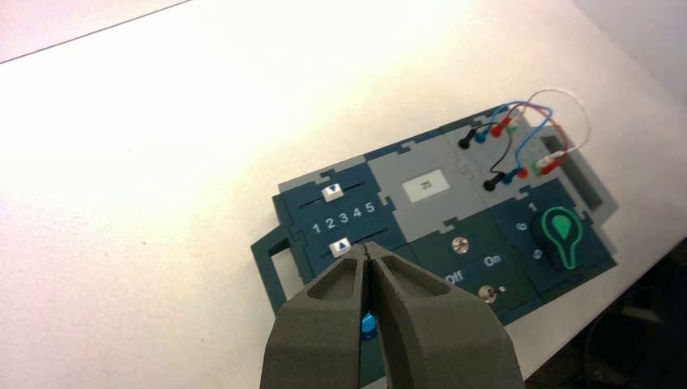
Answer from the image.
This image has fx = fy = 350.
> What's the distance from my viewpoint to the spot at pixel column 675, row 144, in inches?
21.3
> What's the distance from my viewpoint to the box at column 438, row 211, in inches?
14.8
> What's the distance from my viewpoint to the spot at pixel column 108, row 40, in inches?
20.6
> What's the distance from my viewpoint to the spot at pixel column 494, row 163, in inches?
15.8
